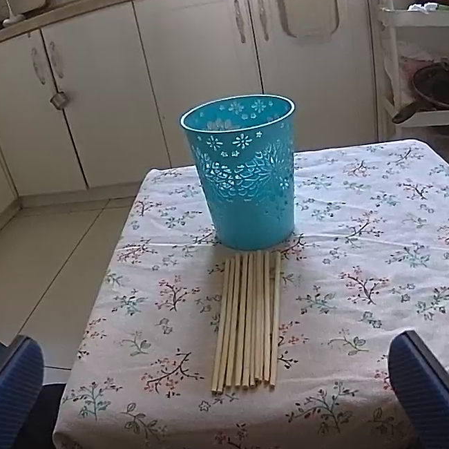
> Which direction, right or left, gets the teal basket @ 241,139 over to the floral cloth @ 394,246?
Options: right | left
right
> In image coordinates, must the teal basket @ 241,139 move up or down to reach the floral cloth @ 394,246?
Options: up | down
down
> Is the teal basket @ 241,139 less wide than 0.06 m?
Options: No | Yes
No
